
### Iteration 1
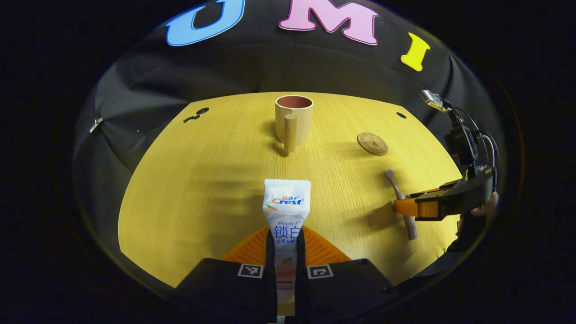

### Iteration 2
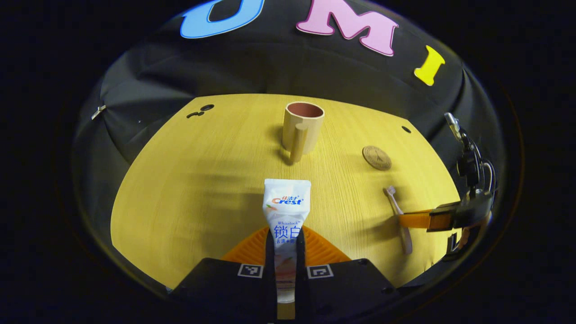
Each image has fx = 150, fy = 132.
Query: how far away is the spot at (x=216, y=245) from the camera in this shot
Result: 17cm.
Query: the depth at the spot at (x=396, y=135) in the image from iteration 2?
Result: 42cm.
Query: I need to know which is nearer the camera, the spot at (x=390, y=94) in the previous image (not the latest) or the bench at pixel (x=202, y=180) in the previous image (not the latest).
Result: The bench at pixel (x=202, y=180) in the previous image (not the latest).
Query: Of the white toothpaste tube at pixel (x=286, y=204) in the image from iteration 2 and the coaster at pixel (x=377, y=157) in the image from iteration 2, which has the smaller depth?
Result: The white toothpaste tube.
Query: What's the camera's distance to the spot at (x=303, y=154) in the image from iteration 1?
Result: 30cm.
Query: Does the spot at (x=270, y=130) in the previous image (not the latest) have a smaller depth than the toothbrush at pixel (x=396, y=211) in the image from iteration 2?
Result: No.
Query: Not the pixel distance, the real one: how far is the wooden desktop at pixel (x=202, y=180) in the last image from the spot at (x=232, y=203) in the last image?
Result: 9cm.
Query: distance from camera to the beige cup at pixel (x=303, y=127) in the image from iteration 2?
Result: 21cm.
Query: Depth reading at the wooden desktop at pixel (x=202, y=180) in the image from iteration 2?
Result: 25cm.
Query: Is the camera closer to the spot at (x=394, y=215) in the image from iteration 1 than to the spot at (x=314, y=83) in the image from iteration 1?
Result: Yes.
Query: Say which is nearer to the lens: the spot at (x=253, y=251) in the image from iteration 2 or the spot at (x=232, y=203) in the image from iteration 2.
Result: The spot at (x=253, y=251) in the image from iteration 2.
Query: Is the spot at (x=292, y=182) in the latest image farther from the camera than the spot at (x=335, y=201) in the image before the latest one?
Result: No.
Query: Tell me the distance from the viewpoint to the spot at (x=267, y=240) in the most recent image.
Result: 11cm.
